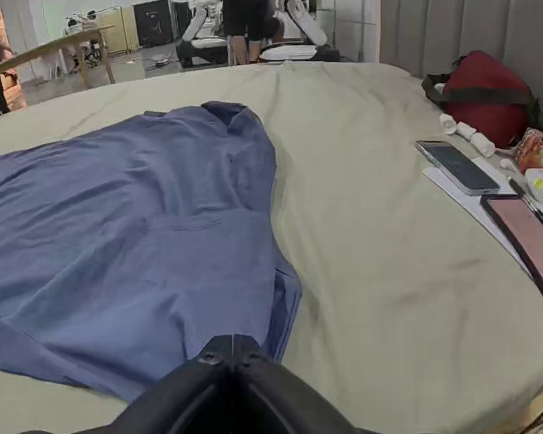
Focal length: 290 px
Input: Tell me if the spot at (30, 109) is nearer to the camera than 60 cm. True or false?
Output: false
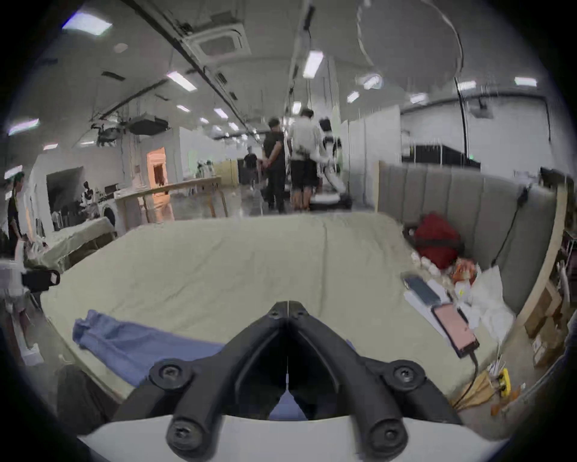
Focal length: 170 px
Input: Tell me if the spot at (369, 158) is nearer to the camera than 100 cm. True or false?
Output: false
